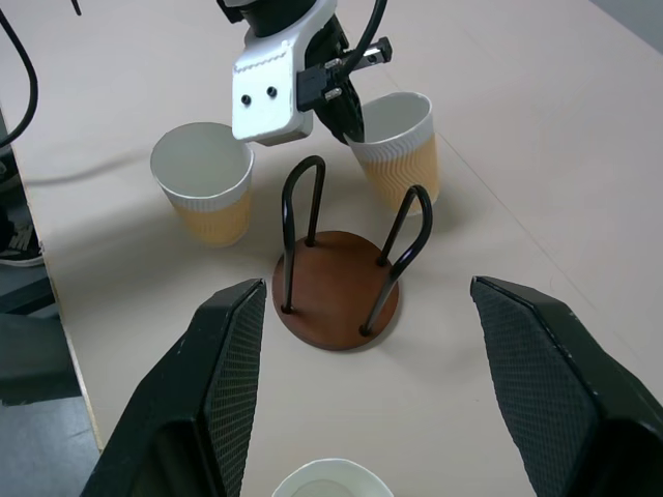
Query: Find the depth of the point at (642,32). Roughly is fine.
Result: 0.59 m
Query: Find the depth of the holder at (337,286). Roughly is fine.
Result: 0.35 m
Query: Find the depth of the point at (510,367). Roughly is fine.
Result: 0.08 m
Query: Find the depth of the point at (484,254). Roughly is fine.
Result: 0.39 m
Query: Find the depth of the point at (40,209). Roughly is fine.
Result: 0.36 m
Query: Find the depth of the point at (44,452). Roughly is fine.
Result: 0.96 m
